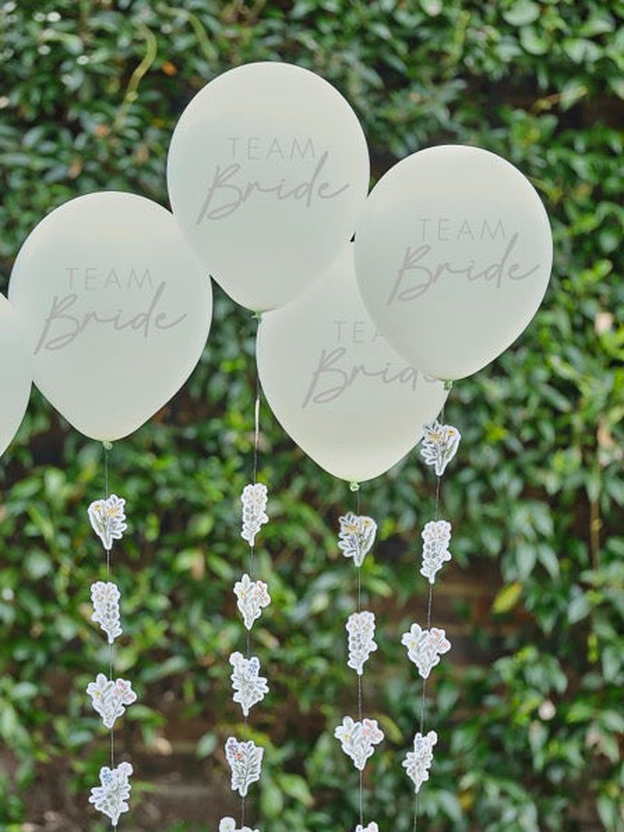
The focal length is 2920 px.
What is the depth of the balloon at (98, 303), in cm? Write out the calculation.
Opposite edges: (106, 192), (106, 443)
Actual size ≈ 35.4 cm
Size in pixels = 443 - 192 = 251 px
Distance = focal length * actual size / size in pixels = 2920 * 35.4 / 251 = 411.8 cm
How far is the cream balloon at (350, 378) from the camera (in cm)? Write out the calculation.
Opposite edges: (292, 303), (398, 463)
Actual size ≈ 27.3 cm
Size in pixels = sqrt((398 - 292)^2 + (463 - 303)^2) = 192 px
Distance = focal length * actual size / size in pixels = 2920 * 27.3 / 192 = 415.2 cm
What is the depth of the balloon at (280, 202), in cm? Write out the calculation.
Opposite edges: (264, 62), (264, 312)
Actual size ≈ 34.4 cm
Size in pixels = 312 - 62 = 250 px
Distance = focal length * actual size / size in pixels = 2920 * 34.4 / 250 = 401.8 cm
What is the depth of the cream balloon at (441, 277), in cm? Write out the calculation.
Opposite edges: (450, 144), (450, 382)
Actual size ≈ 32.5 cm
Size in pixels = 382 - 144 = 238 px
Distance = focal length * actual size / size in pixels = 2920 * 32.5 / 238 = 398.7 cm
